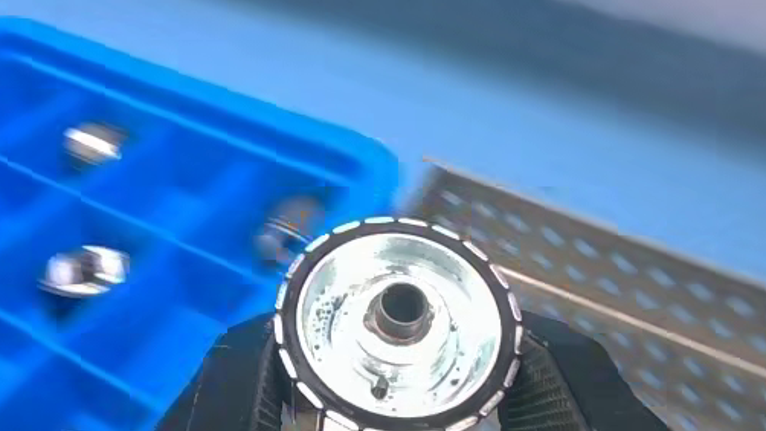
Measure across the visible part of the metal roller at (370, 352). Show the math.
Actual size ≈ 3.5 cm
Opposite edges: (294, 383), (512, 295)
Size in pixels = √((512 - 294)² + (383 - 295)²) = 235 px
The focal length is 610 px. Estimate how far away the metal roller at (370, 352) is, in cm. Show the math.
Depth = focal length · actual size / size in pixels = 610 · 3.5 / 235 = 9.1 cm
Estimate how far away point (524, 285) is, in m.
0.267
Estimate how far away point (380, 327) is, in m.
0.087
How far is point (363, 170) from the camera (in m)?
0.236
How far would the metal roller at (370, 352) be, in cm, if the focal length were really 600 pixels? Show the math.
Depth = focal length · actual size / size in pixels = 600 · 3.5 / 235 = 8.9 cm
